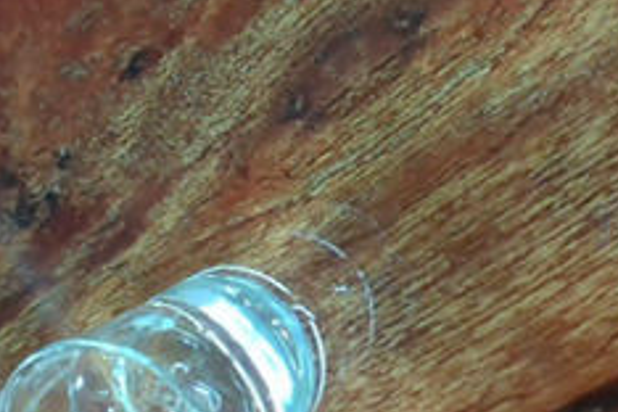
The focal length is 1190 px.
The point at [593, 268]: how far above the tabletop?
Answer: It's 0.0 cm up.
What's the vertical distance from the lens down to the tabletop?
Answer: The camera is at 43.9 cm.
